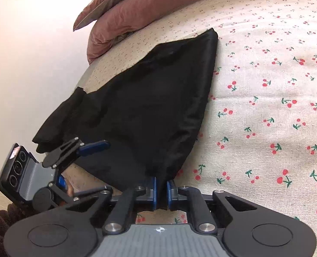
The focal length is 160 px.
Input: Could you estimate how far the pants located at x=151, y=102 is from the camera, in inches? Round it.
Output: About 11 in
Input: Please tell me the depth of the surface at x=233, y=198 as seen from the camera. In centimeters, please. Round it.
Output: About 8 cm
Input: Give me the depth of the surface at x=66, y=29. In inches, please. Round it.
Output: About 50 in
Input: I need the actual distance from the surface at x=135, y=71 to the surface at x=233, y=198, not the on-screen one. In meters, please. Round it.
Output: About 0.35 m
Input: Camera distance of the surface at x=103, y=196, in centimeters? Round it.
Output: About 8 cm
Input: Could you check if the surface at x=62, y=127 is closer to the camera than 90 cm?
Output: Yes
